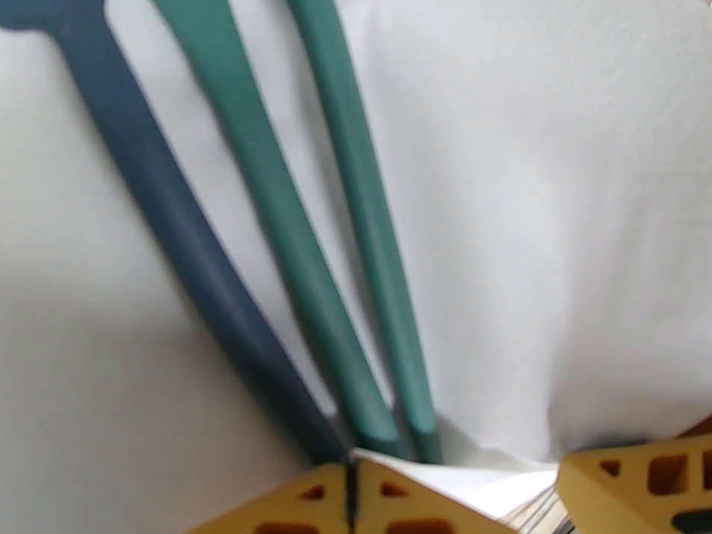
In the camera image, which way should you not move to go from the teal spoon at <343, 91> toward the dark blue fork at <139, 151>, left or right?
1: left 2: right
2: right
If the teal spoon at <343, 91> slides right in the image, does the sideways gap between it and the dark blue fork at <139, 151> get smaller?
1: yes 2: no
2: no
